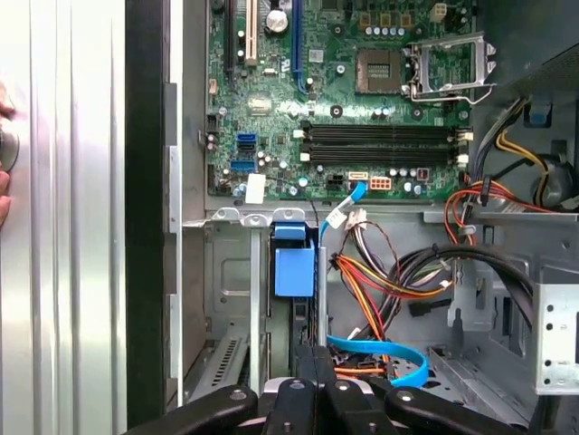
Q: relative to the camera, is the blue plastic latch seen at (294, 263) farther or closer than the green circuit board seen at (258, 100)?
A: closer
Q: Is the blue plastic latch thinner than 0.3 inches in width? (yes/no)
A: No
Q: If the blue plastic latch were slid to the green circuit board seen at (258, 100), which way would it move in the image, down or up?
A: up
